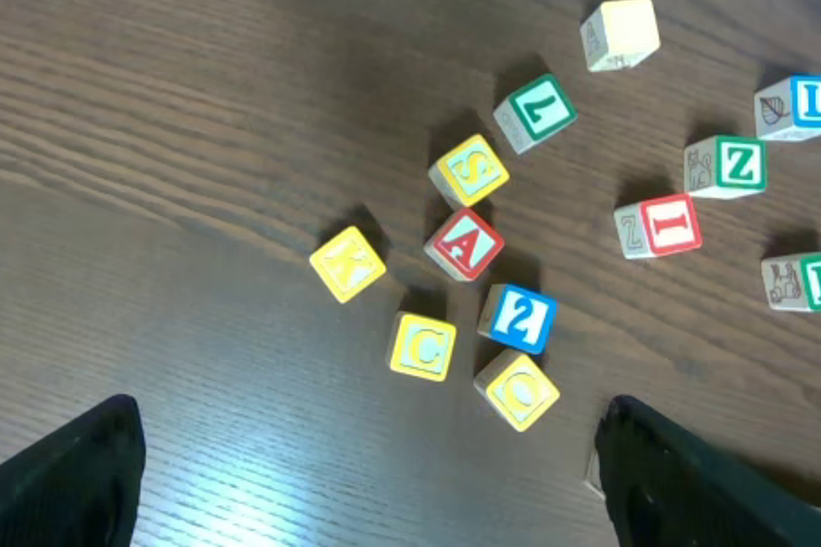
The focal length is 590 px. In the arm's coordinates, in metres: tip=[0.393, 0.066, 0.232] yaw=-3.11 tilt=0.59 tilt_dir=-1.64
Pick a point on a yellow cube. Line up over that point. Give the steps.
Yellow cube: pixel (348, 265)
Where the gripper would land: (333, 338)
Offset right in the image ≈ 0.006 m
Offset up in the image ≈ 0.040 m
Image right, in the arm's axes = (cos(yaw), sin(yaw)) = (cos(-3.11), sin(-3.11)) = (-1.000, -0.032)
Image up, in the arm's axes = (-sin(yaw), cos(yaw)) = (0.032, -1.000)
Move = offset right * image right + offset up * image up = 0.006 * (-1.000, -0.032) + 0.040 * (0.032, -1.000) = (-0.005, -0.040) m
Target = tip + move = (0.393, 0.066) + (-0.005, -0.040) = (0.388, 0.026) m
Length of the move = sqrt((-0.005)^2 + (-0.040)^2) = 0.040 m
Lined up before the move (within 0.02 m)? 0.040 >= 0.02, so no
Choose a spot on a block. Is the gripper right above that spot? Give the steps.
Block: pixel (620, 27)
Where the gripper would land: (333, 338)
Offset right in the image ≈ 0.157 m
Offset up in the image ≈ 0.174 m
Image right, in the arm's axes = (cos(yaw), sin(yaw)) = (cos(-3.11), sin(-3.11)) = (-1.000, -0.032)
Image up, in the arm's axes = (-sin(yaw), cos(yaw)) = (0.032, -1.000)
Move = offset right * image right + offset up * image up = 0.157 * (-1.000, -0.032) + 0.174 * (0.032, -1.000) = (-0.151, -0.179) m
Target = tip + move = (0.393, 0.066) + (-0.151, -0.179) = (0.242, -0.113) m
Length of the move = sqrt((-0.151)^2 + (-0.179)^2) = 0.234 m
Lined up (within 0.02 m)? 0.234 >= 0.02, so no
